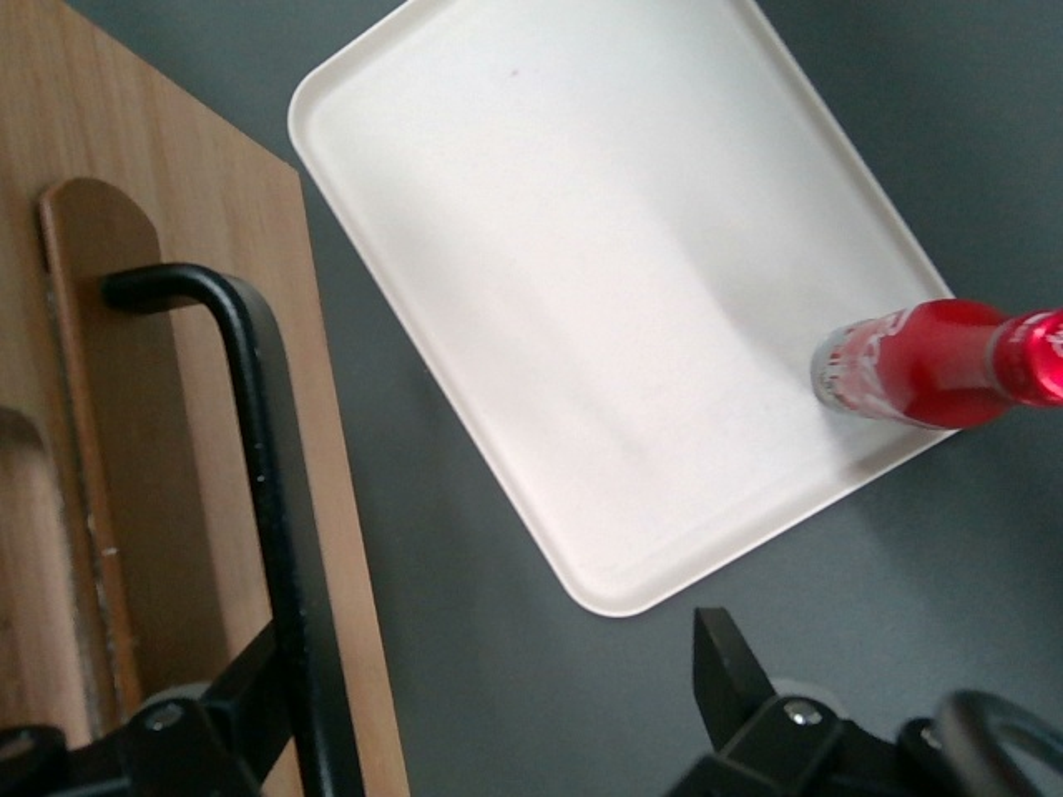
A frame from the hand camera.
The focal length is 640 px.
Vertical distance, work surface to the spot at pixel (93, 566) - 28 cm
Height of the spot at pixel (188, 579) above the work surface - 26 cm
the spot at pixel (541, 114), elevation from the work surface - 0 cm
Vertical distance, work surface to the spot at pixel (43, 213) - 28 cm
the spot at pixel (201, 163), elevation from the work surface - 21 cm
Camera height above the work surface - 39 cm
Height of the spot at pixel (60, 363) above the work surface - 28 cm
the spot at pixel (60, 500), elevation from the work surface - 28 cm
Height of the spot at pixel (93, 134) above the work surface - 25 cm
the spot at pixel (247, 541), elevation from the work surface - 23 cm
